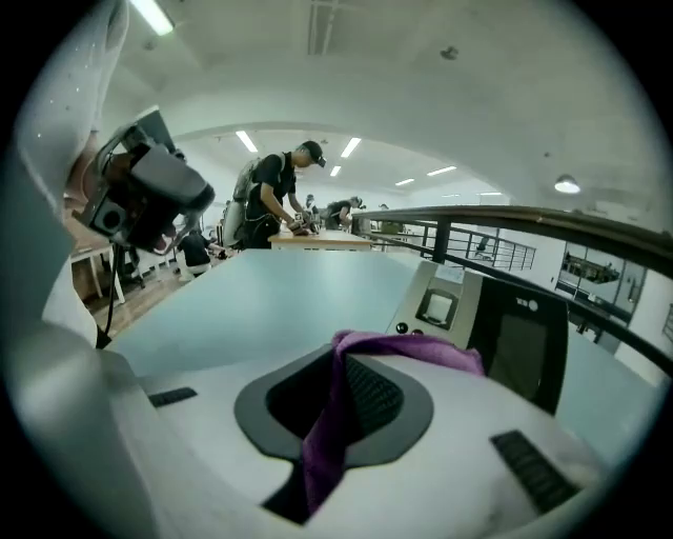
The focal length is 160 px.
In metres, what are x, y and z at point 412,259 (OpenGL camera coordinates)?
(0.335, 0.027, -0.669)

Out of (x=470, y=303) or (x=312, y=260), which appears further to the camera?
(x=312, y=260)

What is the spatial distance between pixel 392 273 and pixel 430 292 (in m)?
0.343

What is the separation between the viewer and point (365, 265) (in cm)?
51.3

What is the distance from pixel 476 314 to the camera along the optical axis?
98 mm

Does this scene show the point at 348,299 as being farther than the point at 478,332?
Yes

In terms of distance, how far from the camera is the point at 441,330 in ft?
0.341

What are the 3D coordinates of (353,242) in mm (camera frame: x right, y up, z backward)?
(126, 179, -1223)

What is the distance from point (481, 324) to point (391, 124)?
2.658 m

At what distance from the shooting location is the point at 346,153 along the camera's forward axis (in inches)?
148.70

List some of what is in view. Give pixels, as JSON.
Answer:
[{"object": "cloth", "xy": [328, 430]}]

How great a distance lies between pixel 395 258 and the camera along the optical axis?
0.655 metres

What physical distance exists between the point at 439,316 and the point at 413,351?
0.140 ft

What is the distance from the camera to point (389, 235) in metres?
2.477

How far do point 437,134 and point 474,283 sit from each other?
9.748 feet

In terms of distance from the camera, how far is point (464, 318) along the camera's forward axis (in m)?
0.101

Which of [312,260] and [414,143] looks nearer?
[312,260]

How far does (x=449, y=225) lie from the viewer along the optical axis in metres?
0.663
